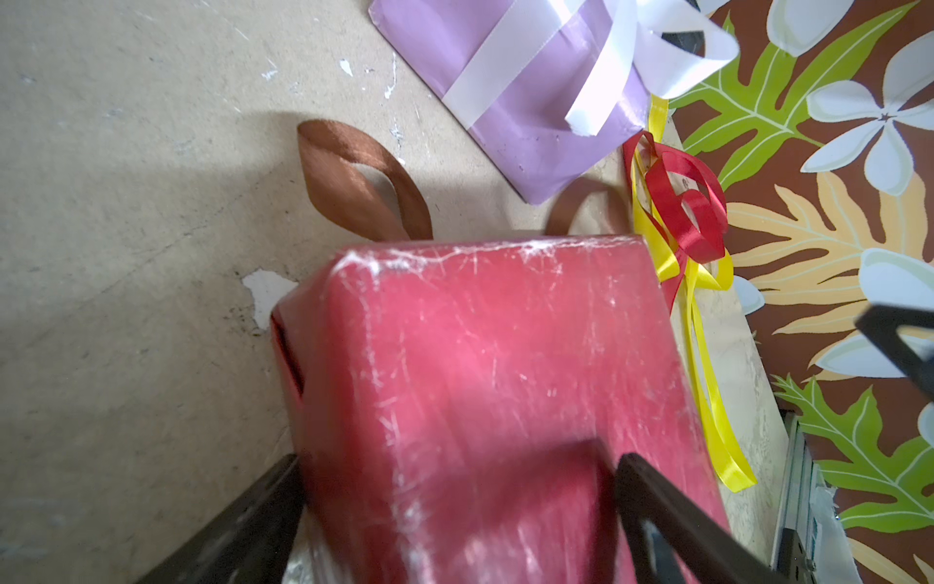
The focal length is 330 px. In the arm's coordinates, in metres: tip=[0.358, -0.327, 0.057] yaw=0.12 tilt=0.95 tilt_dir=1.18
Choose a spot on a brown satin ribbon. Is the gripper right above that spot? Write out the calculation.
Brown satin ribbon: pixel (348, 149)
Where the gripper would land: (465, 474)
Gap right in the picture ≈ -0.037 m
Gap up in the picture ≈ 0.113 m
Picture right, in the arm's axes = (cos(yaw), sin(yaw)) = (cos(0.12), sin(0.12)) = (0.993, 0.120)
Picture up, in the arm's axes = (-sin(yaw), cos(yaw)) = (-0.120, 0.993)
Move = gap right · picture right + gap up · picture up = -0.037 · (0.993, 0.120) + 0.113 · (-0.120, 0.993) = (-0.050, 0.108) m
Target = tip + move = (0.358, -0.327) + (-0.050, 0.108) = (0.308, -0.219) m
Length of the move = √((-0.050)² + 0.108²) = 0.119 m
Lined up (within 0.02 m)? 0.119 ≥ 0.02, so no
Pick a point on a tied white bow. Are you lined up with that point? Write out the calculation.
Tied white bow: pixel (673, 69)
Where the gripper would land: (465, 474)
Gap right in the picture ≈ 0.083 m
Gap up in the picture ≈ 0.157 m
Picture right, in the arm's axes = (cos(yaw), sin(yaw)) = (cos(0.12), sin(0.12)) = (0.993, 0.120)
Picture up, in the arm's axes = (-sin(yaw), cos(yaw)) = (-0.120, 0.993)
Move = gap right · picture right + gap up · picture up = 0.083 · (0.993, 0.120) + 0.157 · (-0.120, 0.993) = (0.064, 0.166) m
Target = tip + move = (0.358, -0.327) + (0.064, 0.166) = (0.422, -0.161) m
Length of the move = √(0.064² + 0.166²) = 0.178 m
Lined up (within 0.02 m)? 0.178 ≥ 0.02, so no
